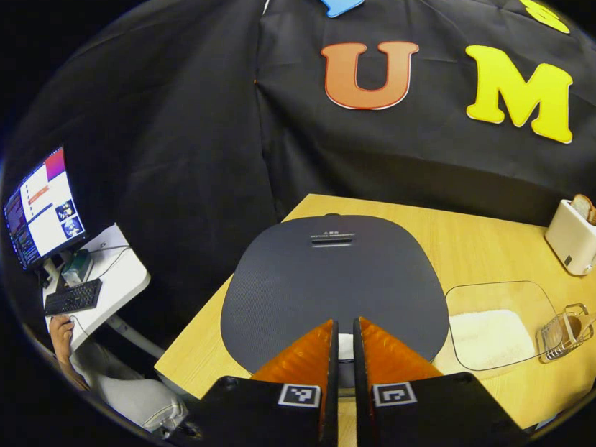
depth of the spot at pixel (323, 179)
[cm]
81.2
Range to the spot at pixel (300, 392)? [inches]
2.5
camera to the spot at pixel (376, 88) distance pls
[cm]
55.0
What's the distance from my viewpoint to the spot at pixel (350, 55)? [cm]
53.9
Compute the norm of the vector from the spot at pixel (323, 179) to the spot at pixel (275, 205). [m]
0.293
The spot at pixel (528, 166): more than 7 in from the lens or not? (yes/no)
Yes
